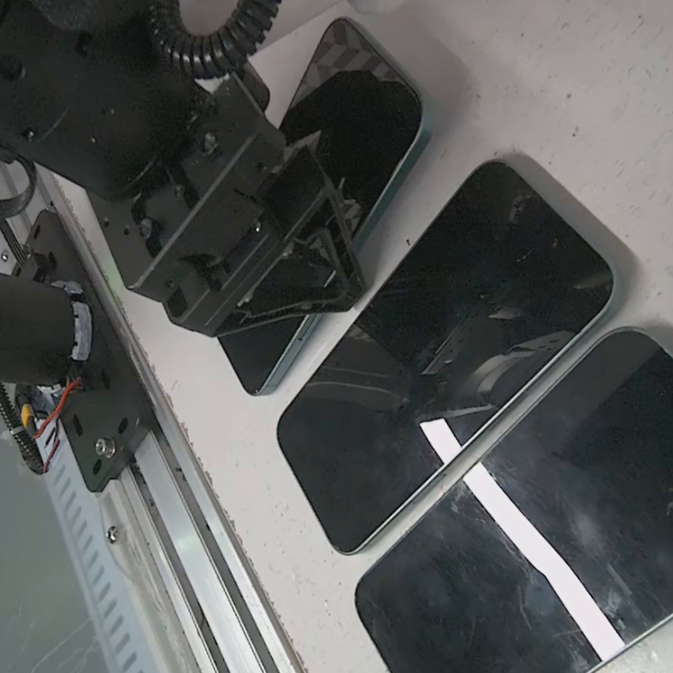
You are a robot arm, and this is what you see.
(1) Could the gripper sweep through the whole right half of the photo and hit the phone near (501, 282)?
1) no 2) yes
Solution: 2
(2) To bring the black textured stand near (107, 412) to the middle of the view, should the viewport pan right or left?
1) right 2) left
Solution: 2
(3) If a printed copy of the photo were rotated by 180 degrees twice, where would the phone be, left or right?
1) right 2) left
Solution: 1
